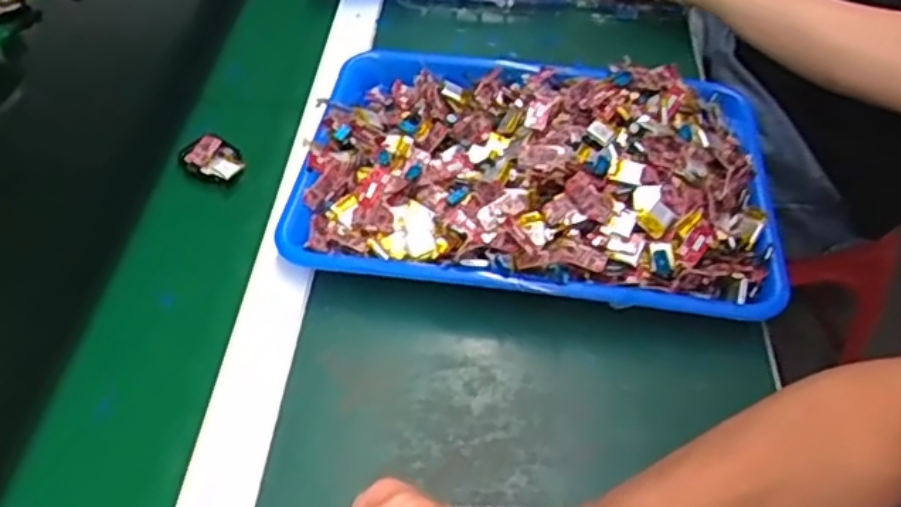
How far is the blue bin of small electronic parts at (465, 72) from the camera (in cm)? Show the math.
Opposite edges: (274, 232), (791, 290)
Actual size ≈ 37.3 cm
Apparent size = √((791 - 274)² + (290 - 232)²) = 520 px
Focal length ≈ 800 px
Depth = focal length × actual size / apparent size = 800 × 37.3 / 520 = 57.4 cm
